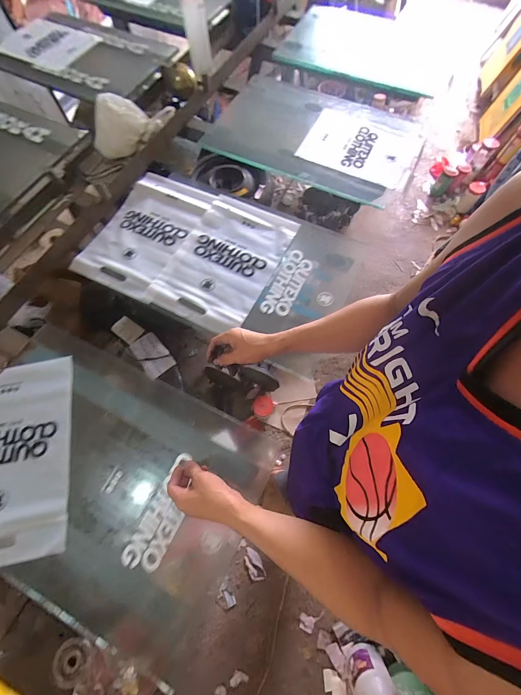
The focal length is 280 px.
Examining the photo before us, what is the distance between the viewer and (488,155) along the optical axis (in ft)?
5.842

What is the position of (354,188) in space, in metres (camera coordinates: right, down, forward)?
(0.270, -0.456, 0.808)

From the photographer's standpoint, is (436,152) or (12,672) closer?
(12,672)

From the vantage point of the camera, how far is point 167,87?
34.97 inches

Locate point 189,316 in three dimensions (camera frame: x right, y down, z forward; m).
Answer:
(-0.167, -0.072, 0.662)

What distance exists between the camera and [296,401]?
144.6 cm

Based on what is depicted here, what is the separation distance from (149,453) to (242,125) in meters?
0.979

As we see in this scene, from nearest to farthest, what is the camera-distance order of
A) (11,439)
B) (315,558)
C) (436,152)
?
(315,558)
(11,439)
(436,152)

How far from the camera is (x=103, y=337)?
4.791ft

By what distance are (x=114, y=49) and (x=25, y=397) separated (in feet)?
4.070

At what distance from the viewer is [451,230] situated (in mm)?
1803

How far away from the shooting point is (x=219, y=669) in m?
1.075

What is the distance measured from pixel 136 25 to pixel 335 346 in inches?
57.97

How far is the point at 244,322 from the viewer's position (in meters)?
0.657

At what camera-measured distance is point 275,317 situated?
0.664 m

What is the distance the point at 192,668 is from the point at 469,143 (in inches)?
132.73

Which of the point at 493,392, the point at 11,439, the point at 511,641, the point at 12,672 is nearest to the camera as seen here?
the point at 511,641

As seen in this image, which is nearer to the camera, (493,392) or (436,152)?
(493,392)

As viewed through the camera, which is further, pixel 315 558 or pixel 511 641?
pixel 315 558

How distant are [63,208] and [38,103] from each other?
1433 mm

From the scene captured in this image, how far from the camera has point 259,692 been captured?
3.488ft

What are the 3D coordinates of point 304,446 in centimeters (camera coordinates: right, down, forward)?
(8.4, 18.8, 53.5)

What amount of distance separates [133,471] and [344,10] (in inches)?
97.81
